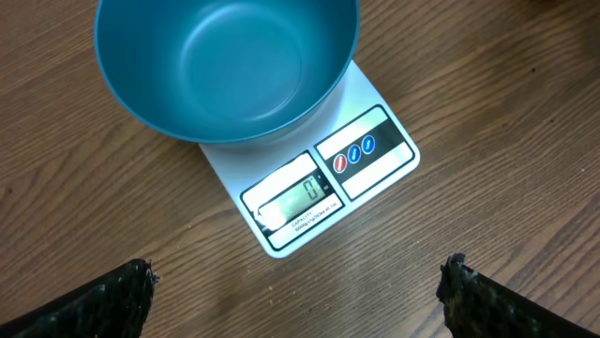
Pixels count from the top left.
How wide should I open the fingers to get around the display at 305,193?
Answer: I'd estimate 2.1 cm.
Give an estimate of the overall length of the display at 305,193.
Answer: About 5.4 cm.
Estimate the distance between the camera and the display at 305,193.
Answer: The camera is 24.8 cm from the display at 305,193.
